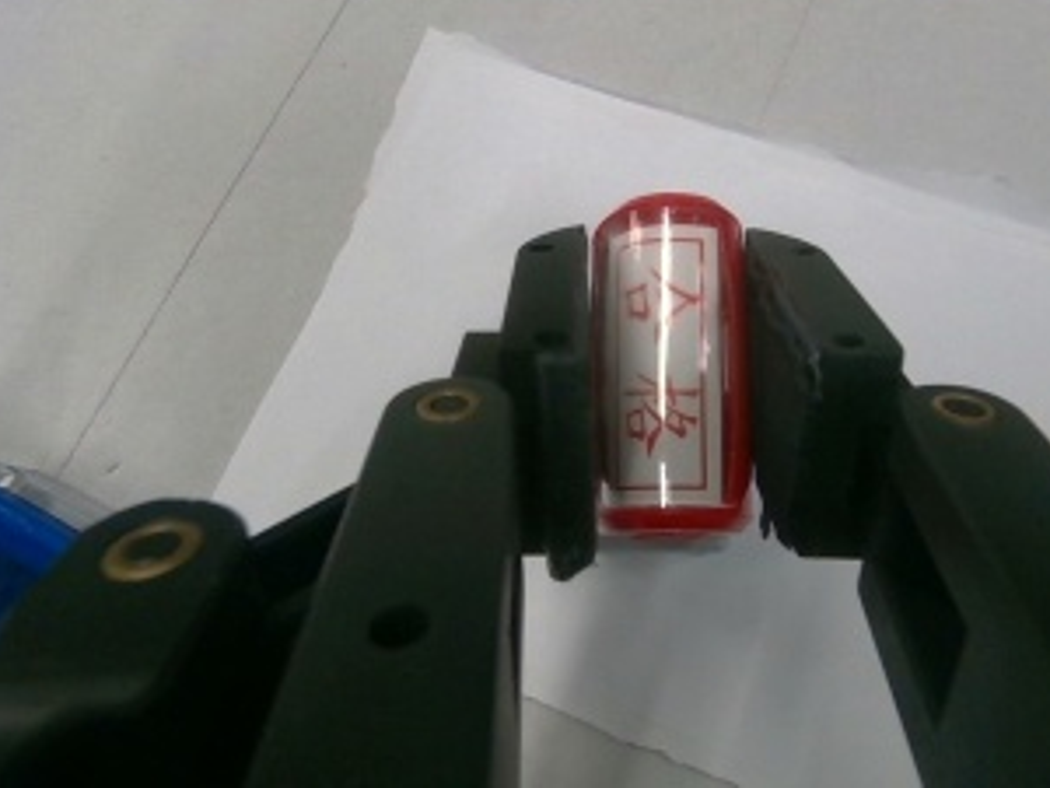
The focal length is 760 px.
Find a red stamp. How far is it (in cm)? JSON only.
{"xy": [670, 369], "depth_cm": 10.4}
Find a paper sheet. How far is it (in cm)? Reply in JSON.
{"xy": [936, 348], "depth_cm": 14.1}
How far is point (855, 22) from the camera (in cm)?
16.0
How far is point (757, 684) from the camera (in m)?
0.128
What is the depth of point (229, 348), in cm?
14.3
